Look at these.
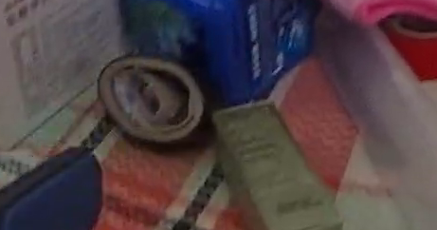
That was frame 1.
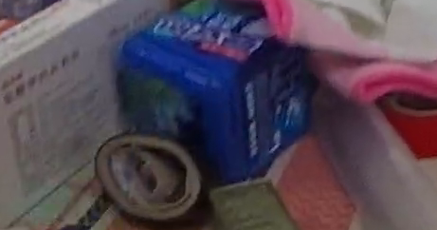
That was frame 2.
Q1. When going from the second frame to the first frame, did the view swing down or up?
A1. down

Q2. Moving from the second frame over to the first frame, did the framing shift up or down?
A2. down

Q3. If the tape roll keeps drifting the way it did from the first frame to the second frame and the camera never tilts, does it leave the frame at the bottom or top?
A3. bottom

